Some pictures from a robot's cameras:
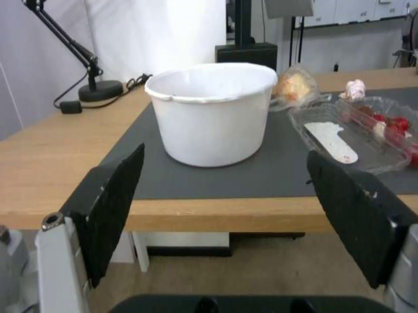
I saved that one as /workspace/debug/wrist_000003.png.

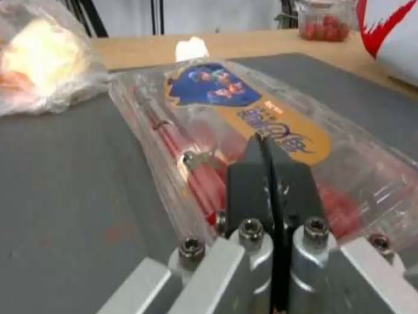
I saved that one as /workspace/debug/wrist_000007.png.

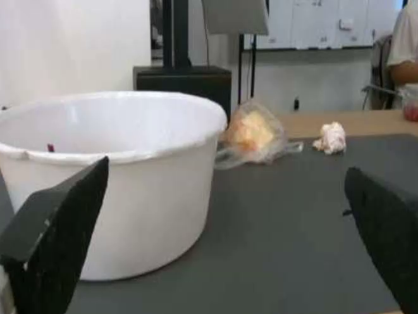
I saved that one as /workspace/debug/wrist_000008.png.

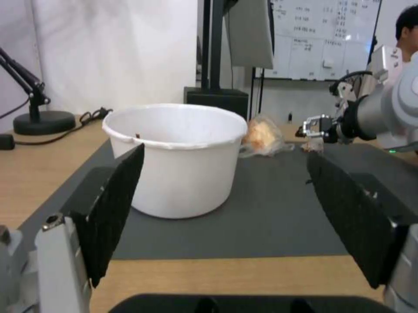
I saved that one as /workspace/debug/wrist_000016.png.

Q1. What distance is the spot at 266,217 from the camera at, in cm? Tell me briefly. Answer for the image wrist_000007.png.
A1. The spot at 266,217 is at a depth of 10.0 cm.

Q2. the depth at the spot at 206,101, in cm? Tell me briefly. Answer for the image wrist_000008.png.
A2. Measured from the camera, the spot at 206,101 is 36.6 cm away.

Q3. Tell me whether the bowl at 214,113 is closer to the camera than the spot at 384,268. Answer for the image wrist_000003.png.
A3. Nope

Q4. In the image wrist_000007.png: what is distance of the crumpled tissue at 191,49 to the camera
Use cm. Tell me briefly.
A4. From the lens, the crumpled tissue at 191,49 is about 35.6 cm away.

